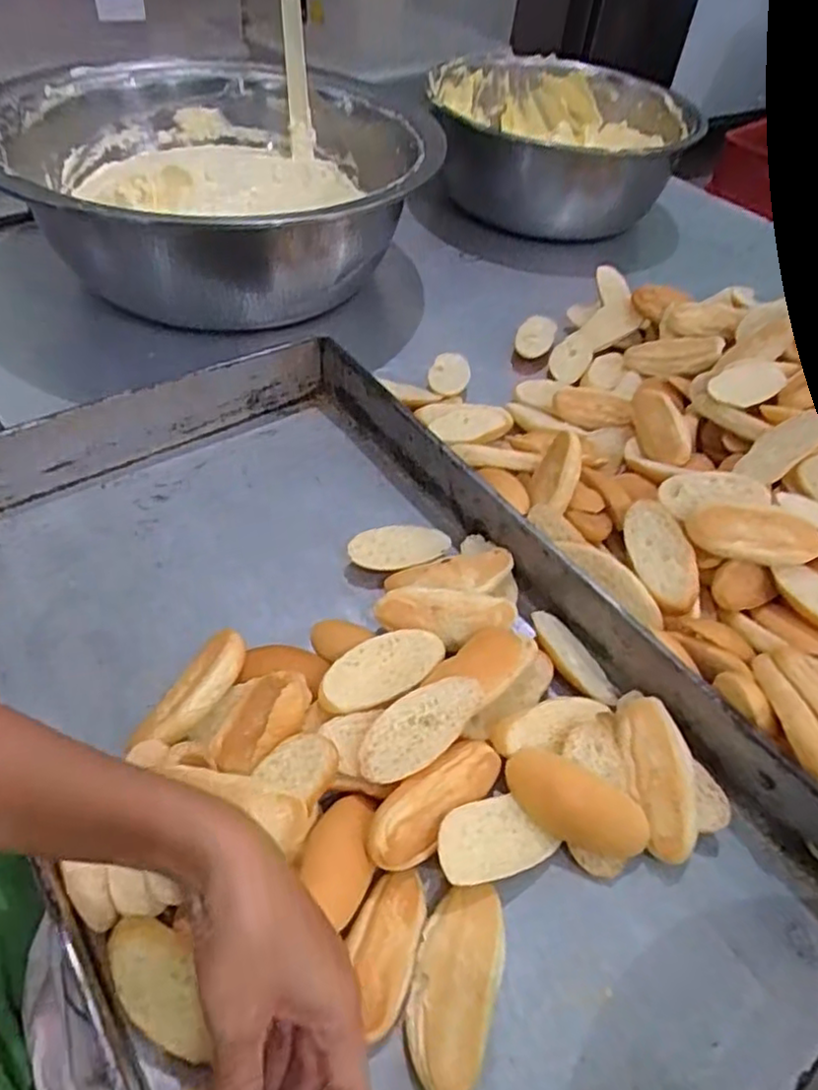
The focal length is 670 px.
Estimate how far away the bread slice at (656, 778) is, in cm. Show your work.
Opposite edges: (636, 692), (684, 863)
Physical span ~ 11.0 cm
Span in pixels = sqrt((684 - 636)**2 + (863 - 692)**2) = 178 px
Depth = focal length * physical span / span in pixels = 670 * 11.0 / 178 = 41.4 cm
